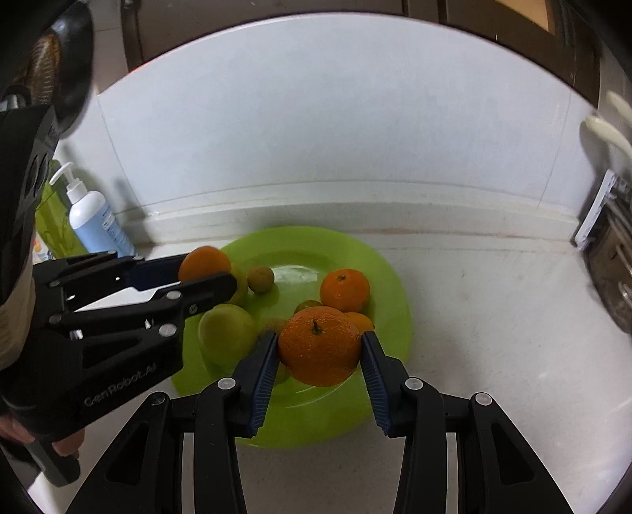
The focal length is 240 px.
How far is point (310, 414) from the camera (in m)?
0.15
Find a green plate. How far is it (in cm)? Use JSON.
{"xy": [303, 414], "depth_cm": 14.9}
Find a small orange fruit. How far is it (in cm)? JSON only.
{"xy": [207, 261], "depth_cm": 13.8}
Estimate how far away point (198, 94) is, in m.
0.17
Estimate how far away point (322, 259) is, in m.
0.25
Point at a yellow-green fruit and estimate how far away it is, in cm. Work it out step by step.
Location: (262, 275)
Edges: (260, 265), (260, 293)
Span in pixels = 293 - 265 = 28 px
True span: about 2.6 cm
Distance = focal length * true span / span in pixels = 240 * 2.6 / 28 = 22.3 cm
